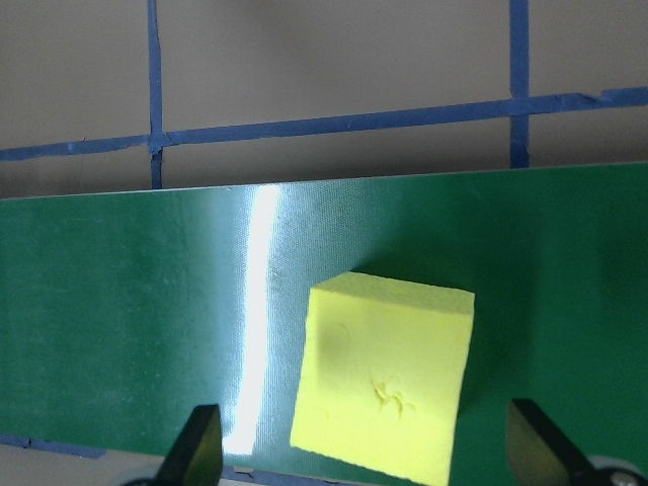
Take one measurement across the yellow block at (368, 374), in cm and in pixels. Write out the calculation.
True size ≈ 5.5 cm
Edges: (303, 365), (460, 389)
Size in pixels = √((460 − 303)² + (389 − 365)²) = 159 px
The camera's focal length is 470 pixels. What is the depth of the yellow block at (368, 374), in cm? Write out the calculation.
Depth = focal length × true size ÷ size in pixels = 470 × 5.5 ÷ 159 = 16.3 cm
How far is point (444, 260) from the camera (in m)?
0.214
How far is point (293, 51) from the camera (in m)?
0.297
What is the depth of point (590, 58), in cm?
24.9
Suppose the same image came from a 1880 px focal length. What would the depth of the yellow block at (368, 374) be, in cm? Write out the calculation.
Depth = focal length × true size ÷ size in pixels = 1880 × 5.5 ÷ 159 = 65.0 cm
